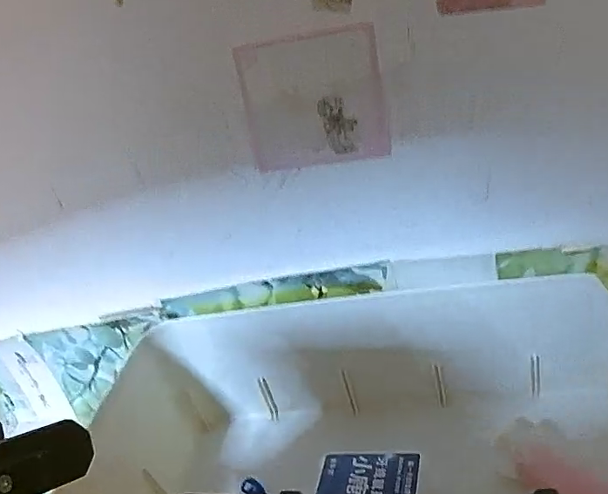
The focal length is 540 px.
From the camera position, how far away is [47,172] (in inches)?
12.57

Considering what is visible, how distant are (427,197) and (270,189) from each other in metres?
0.08

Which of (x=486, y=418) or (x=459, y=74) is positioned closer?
(x=459, y=74)

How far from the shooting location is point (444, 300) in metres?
0.29

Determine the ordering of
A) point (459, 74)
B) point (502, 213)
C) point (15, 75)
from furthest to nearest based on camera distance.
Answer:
point (15, 75), point (502, 213), point (459, 74)

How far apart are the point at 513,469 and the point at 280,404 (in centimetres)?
16.0

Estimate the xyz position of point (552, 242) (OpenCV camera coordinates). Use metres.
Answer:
(0.129, -0.006, 0.262)

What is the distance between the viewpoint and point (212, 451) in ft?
1.13

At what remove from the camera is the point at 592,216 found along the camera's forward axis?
0.25 meters

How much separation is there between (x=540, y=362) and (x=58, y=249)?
321mm

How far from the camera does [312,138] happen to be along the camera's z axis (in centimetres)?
27.2

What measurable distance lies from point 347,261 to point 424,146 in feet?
0.26

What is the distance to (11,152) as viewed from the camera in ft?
1.05

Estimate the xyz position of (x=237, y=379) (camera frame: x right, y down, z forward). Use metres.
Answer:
(-0.046, 0.086, 0.348)

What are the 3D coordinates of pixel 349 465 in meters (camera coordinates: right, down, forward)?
(0.021, 0.111, 0.257)

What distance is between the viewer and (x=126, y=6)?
0.26m

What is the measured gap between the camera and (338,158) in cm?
27.4

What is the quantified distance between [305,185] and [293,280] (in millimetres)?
59

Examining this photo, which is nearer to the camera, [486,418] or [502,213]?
[502,213]

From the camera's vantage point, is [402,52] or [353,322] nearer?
[402,52]

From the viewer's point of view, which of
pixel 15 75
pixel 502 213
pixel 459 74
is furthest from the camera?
pixel 15 75

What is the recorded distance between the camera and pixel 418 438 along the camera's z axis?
300 mm
